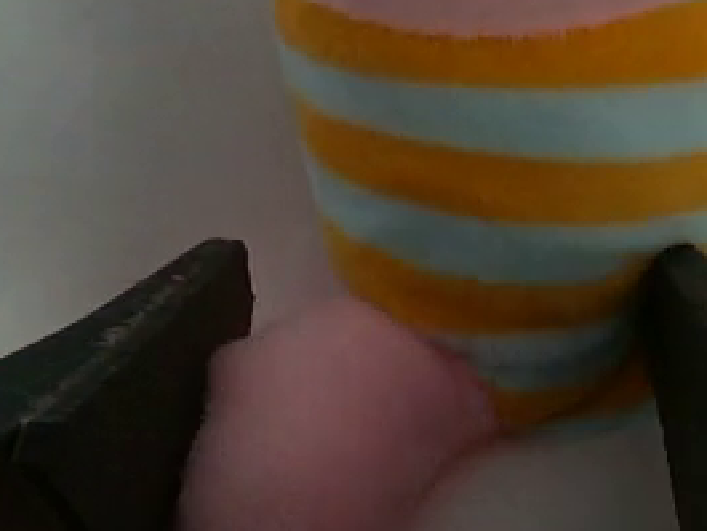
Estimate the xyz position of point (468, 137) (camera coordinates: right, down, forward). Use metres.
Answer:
(0.012, -0.013, 0.108)

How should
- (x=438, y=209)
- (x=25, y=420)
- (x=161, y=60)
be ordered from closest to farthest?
(x=25, y=420)
(x=438, y=209)
(x=161, y=60)

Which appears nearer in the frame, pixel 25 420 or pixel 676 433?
pixel 25 420

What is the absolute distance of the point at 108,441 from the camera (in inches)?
4.08

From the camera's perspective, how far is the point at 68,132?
0.508ft

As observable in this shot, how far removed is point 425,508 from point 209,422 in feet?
0.086

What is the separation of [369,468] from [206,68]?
0.069 metres

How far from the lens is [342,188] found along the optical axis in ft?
0.386

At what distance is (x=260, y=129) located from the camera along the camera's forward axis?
0.162m

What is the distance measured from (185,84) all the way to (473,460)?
7.0 cm

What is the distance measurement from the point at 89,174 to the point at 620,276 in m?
0.081

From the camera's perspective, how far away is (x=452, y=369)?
0.395 ft

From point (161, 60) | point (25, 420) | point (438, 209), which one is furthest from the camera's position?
point (161, 60)

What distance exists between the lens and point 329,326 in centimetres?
12.1

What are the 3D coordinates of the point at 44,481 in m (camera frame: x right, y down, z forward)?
(-0.025, 0.017, 0.090)

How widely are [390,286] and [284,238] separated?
0.054 meters

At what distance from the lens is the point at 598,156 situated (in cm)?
10.9

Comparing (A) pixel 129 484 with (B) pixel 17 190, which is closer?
(A) pixel 129 484

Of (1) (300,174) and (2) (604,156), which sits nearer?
(2) (604,156)

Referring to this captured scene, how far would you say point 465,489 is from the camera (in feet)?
0.401

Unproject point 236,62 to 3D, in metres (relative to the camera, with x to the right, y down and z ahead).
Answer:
(-0.017, -0.030, 0.156)

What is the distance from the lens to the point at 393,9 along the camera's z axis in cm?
10.0

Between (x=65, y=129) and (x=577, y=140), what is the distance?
80 millimetres
